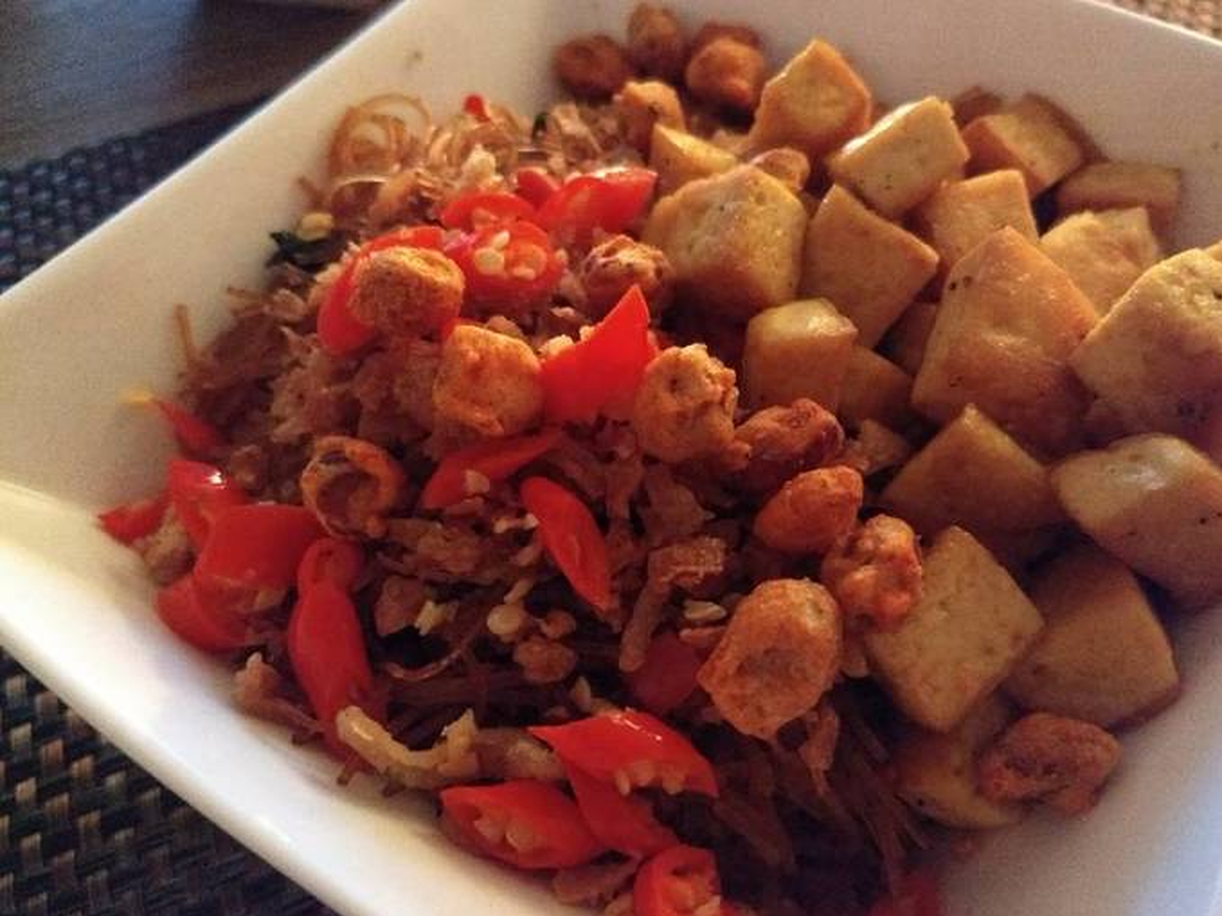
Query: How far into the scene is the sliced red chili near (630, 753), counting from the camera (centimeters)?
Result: 21.7
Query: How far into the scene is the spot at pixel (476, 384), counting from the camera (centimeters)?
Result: 22.0
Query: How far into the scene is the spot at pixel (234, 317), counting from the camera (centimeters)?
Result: 26.3
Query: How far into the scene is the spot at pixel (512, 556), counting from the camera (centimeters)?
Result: 22.8
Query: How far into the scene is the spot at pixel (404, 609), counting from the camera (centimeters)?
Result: 22.9
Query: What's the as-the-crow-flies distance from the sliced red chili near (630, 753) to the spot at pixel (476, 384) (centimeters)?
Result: 4.3
